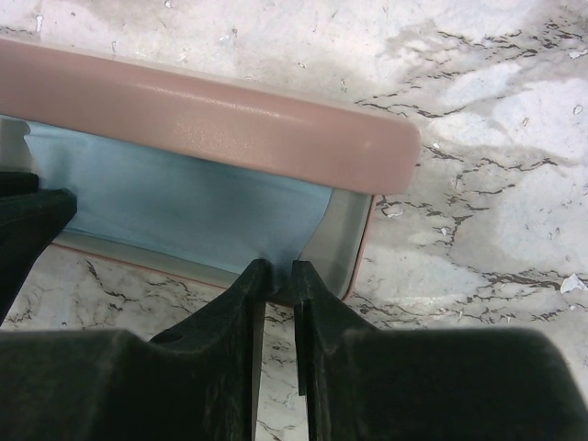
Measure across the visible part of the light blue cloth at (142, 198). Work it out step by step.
Actual size ≈ 12.5 cm
Edges: (41, 176), (310, 236)
Apparent size = √((310 − 41)² + (236 − 176)²) = 276 px
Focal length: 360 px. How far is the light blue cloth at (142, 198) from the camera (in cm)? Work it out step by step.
Distance = focal length × actual size ÷ apparent size = 360 × 12.5 ÷ 276 = 16.3 cm
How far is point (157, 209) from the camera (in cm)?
15.8
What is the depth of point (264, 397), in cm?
17.4
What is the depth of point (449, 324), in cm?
15.6
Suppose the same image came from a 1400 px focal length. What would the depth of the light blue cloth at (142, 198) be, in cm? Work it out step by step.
Distance = focal length × actual size ÷ apparent size = 1400 × 12.5 ÷ 276 = 63.4 cm
